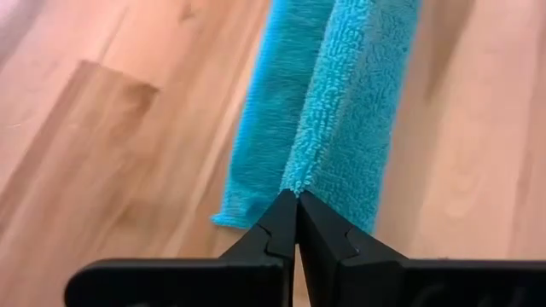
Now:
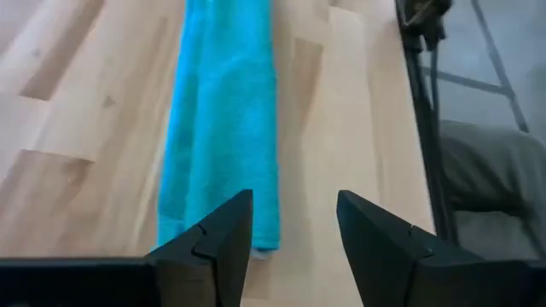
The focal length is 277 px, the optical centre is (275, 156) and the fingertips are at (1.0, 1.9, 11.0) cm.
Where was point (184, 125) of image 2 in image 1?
[278, 65]
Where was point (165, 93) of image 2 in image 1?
[258, 15]
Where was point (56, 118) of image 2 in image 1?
[123, 25]
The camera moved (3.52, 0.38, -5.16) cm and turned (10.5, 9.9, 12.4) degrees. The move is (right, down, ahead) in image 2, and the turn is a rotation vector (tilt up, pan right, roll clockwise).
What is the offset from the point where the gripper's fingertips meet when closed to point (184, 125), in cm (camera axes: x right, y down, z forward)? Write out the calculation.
Same point in image 1: (278, 65)
Lens distortion: small
Without the rotation = (278, 65) rotated by (-10.5, -9.9, -12.4) degrees = (217, 124)
Parallax in x = 217 − 184 = 33 px
Pixels from centre = 217 − 275 = -58 px
Depth = (focal length × move right − pixels from centre × move ahead) / parallax = (277 × 3.52 − (-58) × (-5.16)) / 33 = (975.04 − 299.28) / 33 = 675.76 / 33 = 20.5 cm
Right of the camera = (x − centre x) × depth / focal length = (184 − 275) × 20.5 / 277 = -6.7 cm
Down from the camera = (y − centre y) × depth / focal length = (125 − 156) × 20.5 / 277 = -2.3 cm
From the fingertips = (right, down, depth) − fingertips = (-6.7, -2.3, 20.5) − (1.0, 1.9, 11.0) = (-7.7, -4.2, 9.5) cm
Between the fingers? no
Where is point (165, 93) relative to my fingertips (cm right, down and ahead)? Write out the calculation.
Same point in image 1: (258, 15)
Lens distortion: small
Without the rotation = (258, 15) rotated by (-10.5, -9.9, -12.4) degrees = (188, 82)
Parallax in x = 188 − 165 = 23 px
Pixels from centre = 188 − 275 = -87 px
Depth = (focal length × move right − pixels from centre × move ahead) / parallax = (277 × 3.52 − (-87) × (-5.16)) / 23 = (975.04 − 448.92) / 23 = 526.12 / 23 = 22.9 cm
Right of the camera = (x − centre x) × depth / focal length = (165 − 275) × 22.9 / 277 = -9.1 cm
Down from the camera = (y − centre y) × depth / focal length = (93 − 156) × 22.9 / 277 = -5.2 cm
From the fingertips = (right, down, depth) − fingertips = (-9.1, -5.2, 22.9) − (1.0, 1.9, 11.0) = (-10.1, -7.1, 11.9) cm
Between the fingers? no
